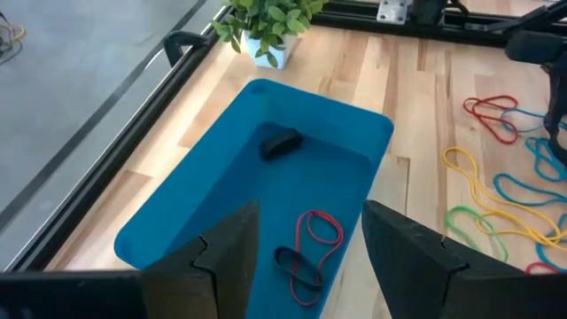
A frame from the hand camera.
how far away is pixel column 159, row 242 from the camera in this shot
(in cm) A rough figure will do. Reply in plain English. The range from the camera to pixel column 159, row 242 is 30 cm.
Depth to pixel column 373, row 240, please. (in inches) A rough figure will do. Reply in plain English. Pixel column 373, row 240 is at a depth of 4 in.
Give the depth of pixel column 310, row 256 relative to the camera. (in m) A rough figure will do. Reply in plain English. Pixel column 310, row 256 has a depth from the camera of 0.30 m.
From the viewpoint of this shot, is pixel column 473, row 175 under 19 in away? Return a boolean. True
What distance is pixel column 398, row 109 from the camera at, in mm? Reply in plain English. The estimated depth of pixel column 398, row 109 from the camera is 415 mm.
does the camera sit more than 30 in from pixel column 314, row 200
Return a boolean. False
